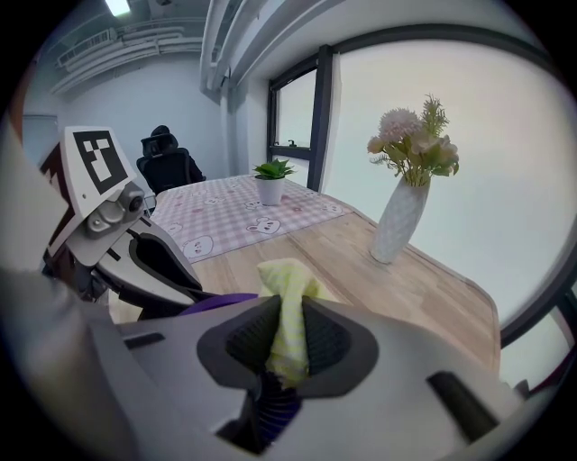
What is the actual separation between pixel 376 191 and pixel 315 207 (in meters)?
0.54

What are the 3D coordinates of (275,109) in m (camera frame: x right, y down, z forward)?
(-0.198, -1.474, 1.333)

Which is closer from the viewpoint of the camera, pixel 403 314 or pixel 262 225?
pixel 403 314

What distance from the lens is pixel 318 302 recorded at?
98mm

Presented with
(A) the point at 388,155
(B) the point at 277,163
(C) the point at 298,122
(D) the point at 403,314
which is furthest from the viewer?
(C) the point at 298,122

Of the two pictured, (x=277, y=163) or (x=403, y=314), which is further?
(x=277, y=163)

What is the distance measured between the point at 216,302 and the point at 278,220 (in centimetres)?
30.5

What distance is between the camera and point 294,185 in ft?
2.37

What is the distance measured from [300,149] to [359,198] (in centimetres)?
73.6

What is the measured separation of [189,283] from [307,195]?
551 mm

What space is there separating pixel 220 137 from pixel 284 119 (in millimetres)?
1296

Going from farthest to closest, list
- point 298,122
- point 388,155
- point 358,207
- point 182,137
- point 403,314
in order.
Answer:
point 182,137 → point 298,122 → point 358,207 → point 388,155 → point 403,314

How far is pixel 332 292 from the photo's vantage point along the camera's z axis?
21.5 cm

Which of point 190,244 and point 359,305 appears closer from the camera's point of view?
point 359,305

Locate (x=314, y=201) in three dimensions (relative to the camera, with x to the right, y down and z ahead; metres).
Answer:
(0.093, -0.117, 0.546)

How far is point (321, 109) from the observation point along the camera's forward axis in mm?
788

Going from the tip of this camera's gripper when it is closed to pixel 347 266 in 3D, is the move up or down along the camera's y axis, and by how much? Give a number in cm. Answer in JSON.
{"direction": "down", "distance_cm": 2.4}

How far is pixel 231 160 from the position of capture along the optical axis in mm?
2040

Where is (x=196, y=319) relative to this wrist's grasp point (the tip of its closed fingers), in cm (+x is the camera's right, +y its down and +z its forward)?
(-4.3, -0.7, -5.2)

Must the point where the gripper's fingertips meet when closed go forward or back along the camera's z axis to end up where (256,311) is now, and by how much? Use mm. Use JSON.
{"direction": "back", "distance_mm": 27}

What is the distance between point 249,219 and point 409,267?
451mm

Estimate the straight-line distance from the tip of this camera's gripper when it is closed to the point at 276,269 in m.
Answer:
0.02

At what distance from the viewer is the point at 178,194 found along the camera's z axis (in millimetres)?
579

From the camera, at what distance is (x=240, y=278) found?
0.749 feet

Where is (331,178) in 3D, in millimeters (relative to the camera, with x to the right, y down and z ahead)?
(327, -422, 1058)

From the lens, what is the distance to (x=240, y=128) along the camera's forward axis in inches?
63.00

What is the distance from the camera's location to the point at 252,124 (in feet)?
4.60
